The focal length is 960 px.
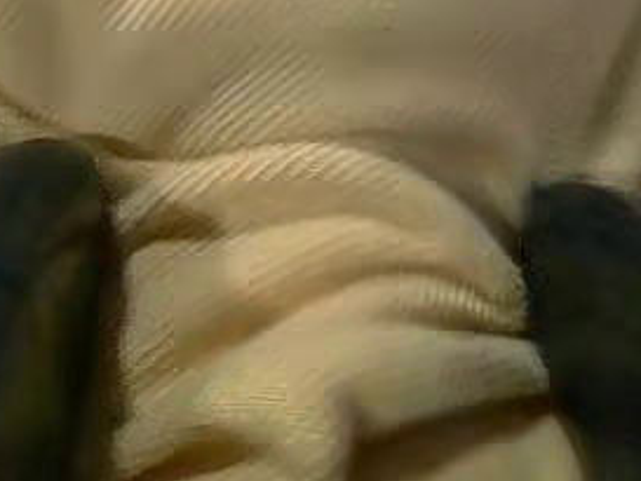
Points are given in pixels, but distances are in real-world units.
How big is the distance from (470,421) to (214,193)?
0.033m

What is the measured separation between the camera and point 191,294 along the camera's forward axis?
92 mm

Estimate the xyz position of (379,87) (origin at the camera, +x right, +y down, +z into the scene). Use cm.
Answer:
(0.6, -1.5, 9.3)

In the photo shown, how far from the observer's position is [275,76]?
9.1 cm

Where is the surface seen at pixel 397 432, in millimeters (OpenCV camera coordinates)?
(7, 17, 89)

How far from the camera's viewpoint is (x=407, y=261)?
0.306 feet

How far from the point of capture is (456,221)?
9.4 cm

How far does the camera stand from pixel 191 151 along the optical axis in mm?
95

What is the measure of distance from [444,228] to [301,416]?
24 millimetres

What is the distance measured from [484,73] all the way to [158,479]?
0.162ft

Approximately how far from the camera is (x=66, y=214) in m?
0.084

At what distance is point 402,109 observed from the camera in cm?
9.4

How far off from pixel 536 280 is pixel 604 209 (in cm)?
1.1

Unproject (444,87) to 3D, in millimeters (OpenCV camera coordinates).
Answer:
(12, -15, 94)

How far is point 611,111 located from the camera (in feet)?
0.340

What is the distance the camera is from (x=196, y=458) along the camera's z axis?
8.6 cm

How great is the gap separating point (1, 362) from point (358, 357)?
3.2cm

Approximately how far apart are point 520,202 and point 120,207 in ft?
0.136
